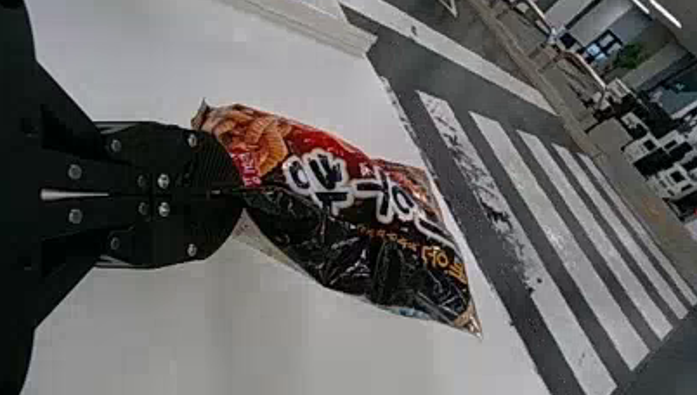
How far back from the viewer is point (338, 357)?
1.050 feet

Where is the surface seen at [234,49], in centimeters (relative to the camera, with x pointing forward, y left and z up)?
(47.6, 14.4, 18.8)

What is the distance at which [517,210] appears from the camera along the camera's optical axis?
8.834 ft

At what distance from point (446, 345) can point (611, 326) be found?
2818mm

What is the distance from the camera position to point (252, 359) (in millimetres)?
284

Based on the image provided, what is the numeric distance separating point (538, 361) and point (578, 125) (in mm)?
5003

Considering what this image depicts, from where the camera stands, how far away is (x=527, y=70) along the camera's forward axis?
6.141m

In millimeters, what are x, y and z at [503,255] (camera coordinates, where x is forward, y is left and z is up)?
(2194, -912, -341)

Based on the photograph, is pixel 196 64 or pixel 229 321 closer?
pixel 229 321

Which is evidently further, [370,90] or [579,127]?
[579,127]

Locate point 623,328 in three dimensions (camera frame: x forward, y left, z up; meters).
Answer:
(2.638, -1.962, -0.936)

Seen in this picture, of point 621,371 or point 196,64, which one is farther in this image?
point 621,371

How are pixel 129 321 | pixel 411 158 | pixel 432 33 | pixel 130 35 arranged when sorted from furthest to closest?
pixel 432 33 > pixel 411 158 > pixel 130 35 > pixel 129 321

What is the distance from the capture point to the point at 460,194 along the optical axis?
230.1 centimetres

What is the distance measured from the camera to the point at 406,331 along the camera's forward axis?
37.8 cm

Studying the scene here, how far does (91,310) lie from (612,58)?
47.430 feet

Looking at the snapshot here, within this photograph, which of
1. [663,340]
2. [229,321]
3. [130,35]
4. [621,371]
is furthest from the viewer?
[663,340]

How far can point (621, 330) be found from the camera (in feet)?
8.525

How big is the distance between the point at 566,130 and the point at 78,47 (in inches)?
248.42

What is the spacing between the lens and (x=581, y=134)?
5497mm

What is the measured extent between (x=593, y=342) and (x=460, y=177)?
4.205 feet

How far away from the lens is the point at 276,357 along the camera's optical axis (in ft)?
0.963

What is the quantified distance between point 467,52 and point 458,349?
4763mm
